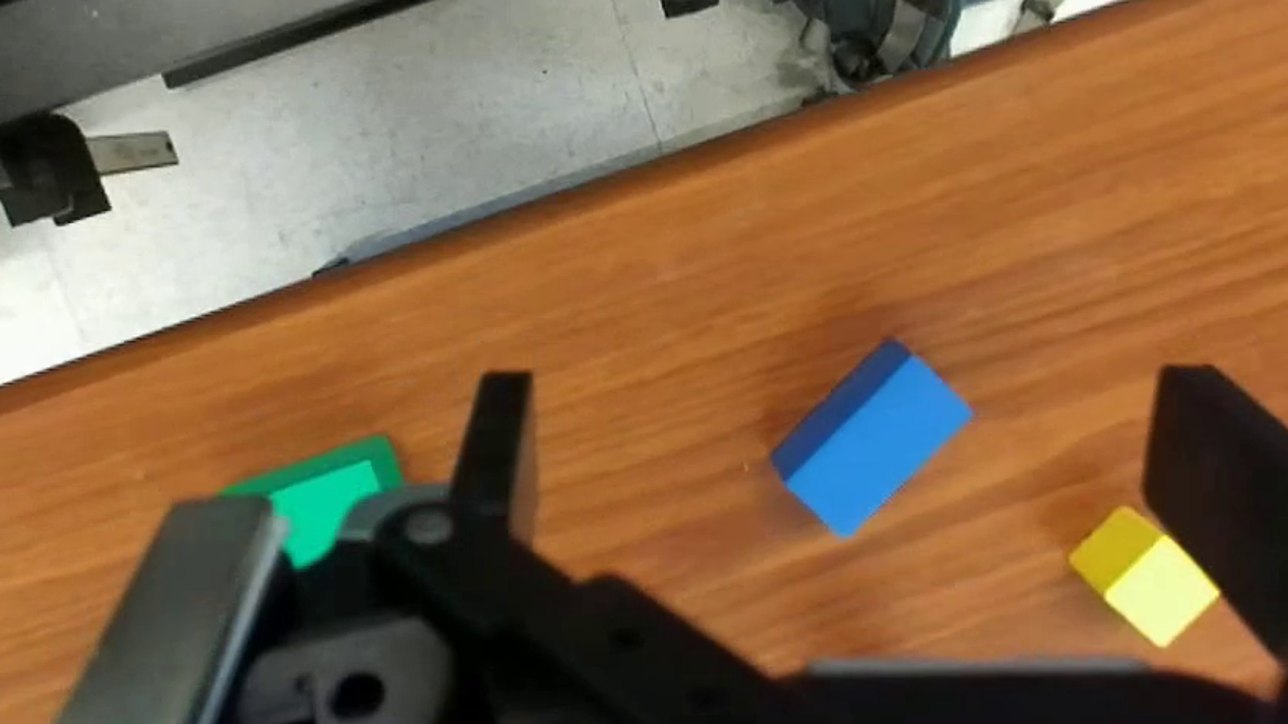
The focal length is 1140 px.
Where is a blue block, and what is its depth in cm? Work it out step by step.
Pixel: (871, 436)
Edge pixels: (802, 503), (934, 371)
Apparent size = sqrt((934 - 802)^2 + (503 - 371)^2) = 187 px
Actual size ≈ 6.0 cm
Depth = focal length * actual size / apparent size = 1140 * 6.0 / 187 = 36.6 cm
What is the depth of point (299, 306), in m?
0.38
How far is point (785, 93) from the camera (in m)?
1.08
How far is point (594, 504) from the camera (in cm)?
39.6
